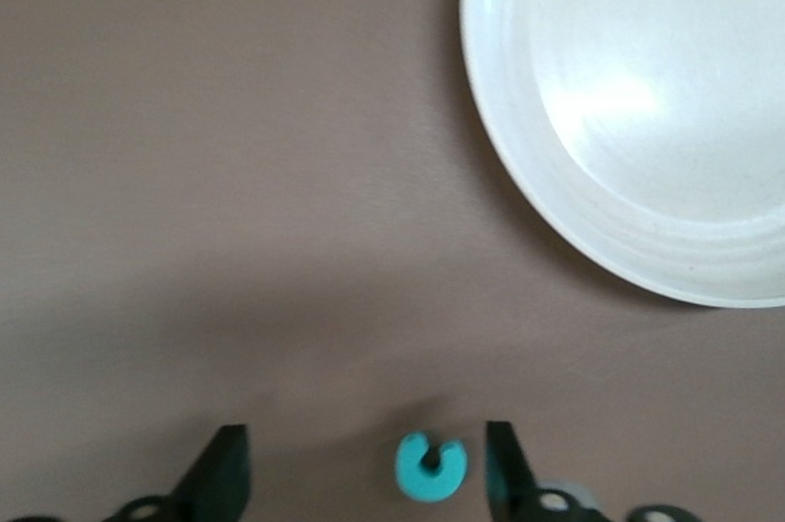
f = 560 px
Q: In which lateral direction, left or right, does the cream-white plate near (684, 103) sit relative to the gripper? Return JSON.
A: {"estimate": "right"}
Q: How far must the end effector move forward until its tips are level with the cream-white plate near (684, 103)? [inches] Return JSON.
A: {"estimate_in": 2.2}
